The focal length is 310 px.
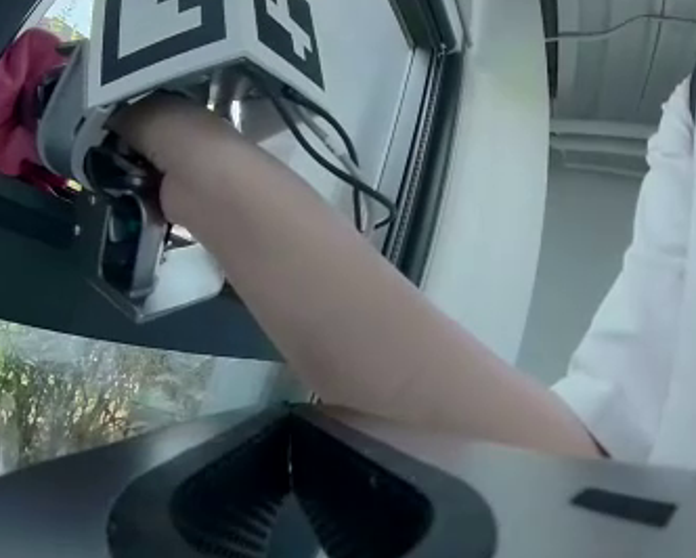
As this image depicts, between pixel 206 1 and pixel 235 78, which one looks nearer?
pixel 206 1

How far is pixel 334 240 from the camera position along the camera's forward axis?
11.7 cm

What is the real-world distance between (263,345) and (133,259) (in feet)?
0.870

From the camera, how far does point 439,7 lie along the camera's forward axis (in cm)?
60.6

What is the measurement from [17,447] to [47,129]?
44.7 centimetres

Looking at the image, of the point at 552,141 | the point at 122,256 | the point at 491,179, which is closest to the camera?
the point at 122,256

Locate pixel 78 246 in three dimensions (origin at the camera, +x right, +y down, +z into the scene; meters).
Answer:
(-0.129, -0.013, 0.118)

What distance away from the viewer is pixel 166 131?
0.105 metres

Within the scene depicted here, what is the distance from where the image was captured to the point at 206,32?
7.3 centimetres

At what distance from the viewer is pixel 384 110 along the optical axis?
0.756 meters

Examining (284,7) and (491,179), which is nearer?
(284,7)

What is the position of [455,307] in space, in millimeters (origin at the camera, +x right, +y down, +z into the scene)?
(221, 59, 652)

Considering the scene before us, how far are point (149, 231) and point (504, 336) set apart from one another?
2.051ft

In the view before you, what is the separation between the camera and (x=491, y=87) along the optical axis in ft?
2.357

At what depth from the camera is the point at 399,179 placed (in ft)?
2.257

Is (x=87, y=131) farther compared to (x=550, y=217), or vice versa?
(x=550, y=217)

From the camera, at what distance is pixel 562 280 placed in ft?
6.123

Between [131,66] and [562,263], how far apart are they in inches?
91.06

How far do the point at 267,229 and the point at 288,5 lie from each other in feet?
0.304

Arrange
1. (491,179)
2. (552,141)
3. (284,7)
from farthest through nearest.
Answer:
(552,141) > (491,179) > (284,7)

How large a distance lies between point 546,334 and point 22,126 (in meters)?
2.277

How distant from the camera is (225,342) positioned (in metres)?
0.318

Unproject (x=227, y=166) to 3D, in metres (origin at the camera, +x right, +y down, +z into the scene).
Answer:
(-0.045, -0.043, 0.110)
